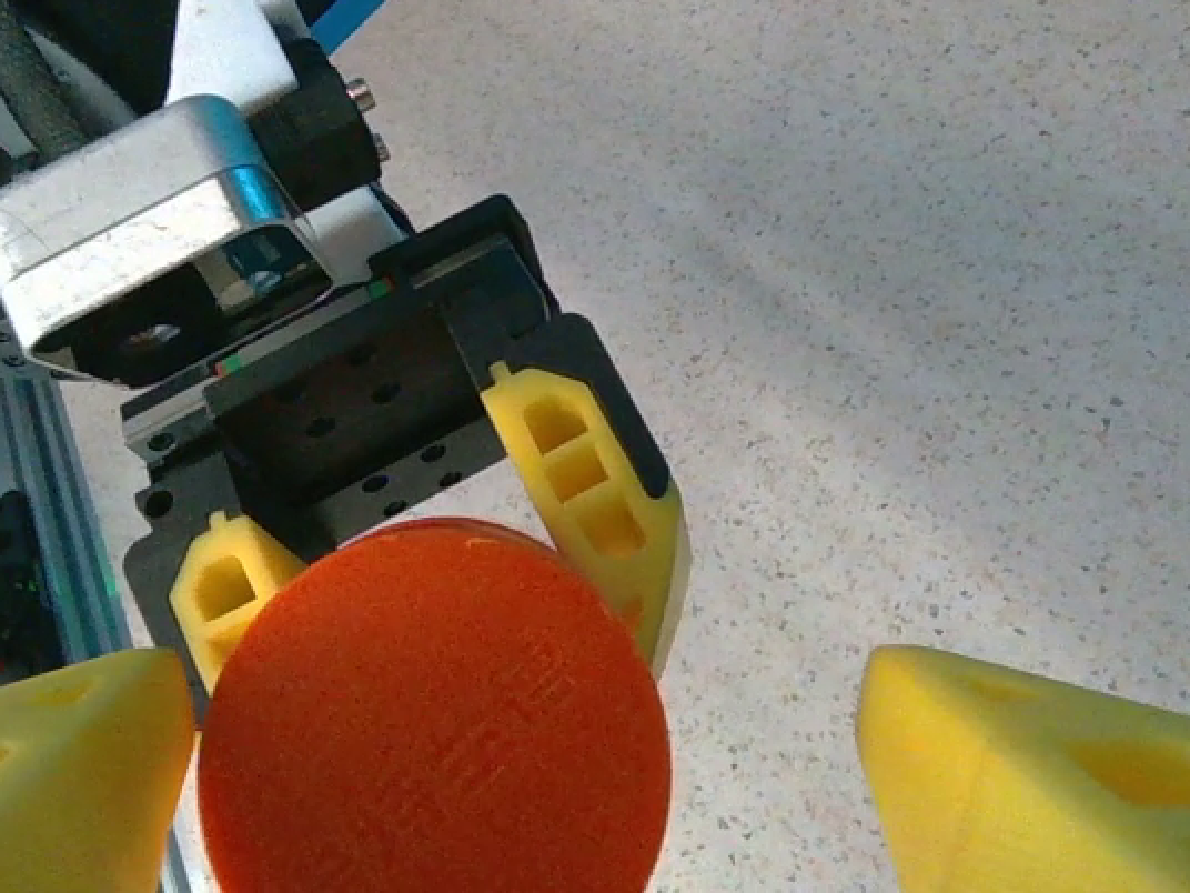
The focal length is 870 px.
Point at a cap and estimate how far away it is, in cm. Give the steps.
Pixel: (436, 714)
Opposite edges: (209, 705), (660, 705)
Span in pixels = 660 − 209 = 451 px
Real span ≈ 4.8 cm
Distance from the camera = focal length × real span / span in pixels = 870 × 4.8 / 451 = 9.3 cm
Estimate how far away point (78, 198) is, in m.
0.12
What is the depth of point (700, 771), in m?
0.34
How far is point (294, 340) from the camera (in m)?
0.18
